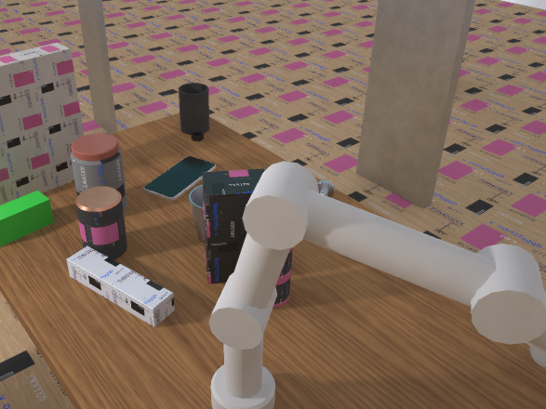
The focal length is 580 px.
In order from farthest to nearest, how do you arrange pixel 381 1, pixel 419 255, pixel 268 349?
pixel 381 1 > pixel 268 349 > pixel 419 255

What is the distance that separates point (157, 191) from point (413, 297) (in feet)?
1.713

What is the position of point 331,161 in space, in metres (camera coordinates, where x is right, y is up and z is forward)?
(0.258, 0.192, 2.579)

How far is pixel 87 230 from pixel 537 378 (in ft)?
2.251

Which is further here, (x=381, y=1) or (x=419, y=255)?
(x=381, y=1)

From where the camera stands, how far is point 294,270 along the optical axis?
37.89 inches

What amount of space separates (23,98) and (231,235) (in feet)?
1.559

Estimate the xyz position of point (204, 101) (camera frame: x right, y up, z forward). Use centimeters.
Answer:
(-16.0, 23.9, 132.9)

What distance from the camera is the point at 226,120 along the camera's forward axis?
2897mm

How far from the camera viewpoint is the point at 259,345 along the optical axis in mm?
669

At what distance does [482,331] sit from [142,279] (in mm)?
515

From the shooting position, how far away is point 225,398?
2.311 ft

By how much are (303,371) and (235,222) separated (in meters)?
0.233

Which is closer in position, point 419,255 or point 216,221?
point 419,255

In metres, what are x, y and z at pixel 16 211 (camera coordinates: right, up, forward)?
(-0.448, -0.013, 0.984)

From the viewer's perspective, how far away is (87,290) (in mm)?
900

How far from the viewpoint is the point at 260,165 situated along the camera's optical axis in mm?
1250

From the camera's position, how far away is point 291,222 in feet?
1.757

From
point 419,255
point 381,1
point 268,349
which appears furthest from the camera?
point 381,1

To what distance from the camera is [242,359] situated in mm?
667

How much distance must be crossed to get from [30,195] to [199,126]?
1.494 feet

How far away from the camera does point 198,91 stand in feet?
4.503
